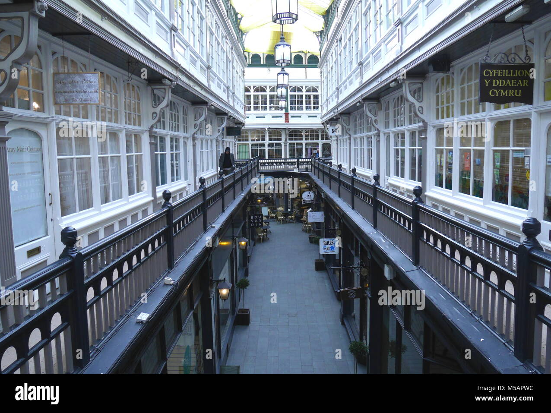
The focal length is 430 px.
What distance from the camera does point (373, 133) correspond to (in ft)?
50.5

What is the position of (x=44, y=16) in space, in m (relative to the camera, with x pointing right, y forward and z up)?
(-2.40, 4.43, 1.98)

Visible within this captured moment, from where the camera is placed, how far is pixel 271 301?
55.4ft

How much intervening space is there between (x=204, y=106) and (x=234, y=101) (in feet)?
33.5

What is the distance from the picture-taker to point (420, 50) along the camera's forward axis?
26.4 feet

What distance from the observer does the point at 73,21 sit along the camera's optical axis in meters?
5.09

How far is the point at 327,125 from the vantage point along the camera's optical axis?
29.1 metres

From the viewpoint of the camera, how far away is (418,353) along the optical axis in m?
6.14

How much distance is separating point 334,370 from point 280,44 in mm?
12841

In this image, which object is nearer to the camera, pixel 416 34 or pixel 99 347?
pixel 99 347

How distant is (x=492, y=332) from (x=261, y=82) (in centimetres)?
3621

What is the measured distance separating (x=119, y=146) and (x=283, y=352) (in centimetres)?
776

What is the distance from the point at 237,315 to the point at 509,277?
12.3m

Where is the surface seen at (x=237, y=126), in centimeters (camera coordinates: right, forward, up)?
(-226, 2521, 472)

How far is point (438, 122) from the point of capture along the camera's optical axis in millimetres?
8893

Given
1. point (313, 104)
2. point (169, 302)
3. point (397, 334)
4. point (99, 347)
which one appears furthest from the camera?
point (313, 104)

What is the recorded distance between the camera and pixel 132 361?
383 centimetres

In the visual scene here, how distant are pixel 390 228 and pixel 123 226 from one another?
16.7 feet

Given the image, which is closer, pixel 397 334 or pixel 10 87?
pixel 10 87

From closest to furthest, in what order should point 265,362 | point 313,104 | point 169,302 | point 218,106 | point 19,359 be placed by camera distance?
point 19,359, point 169,302, point 265,362, point 218,106, point 313,104

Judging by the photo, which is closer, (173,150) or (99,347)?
(99,347)

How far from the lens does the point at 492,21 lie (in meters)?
5.34

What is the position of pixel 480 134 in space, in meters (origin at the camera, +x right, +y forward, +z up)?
(3.36, 7.01, 1.18)
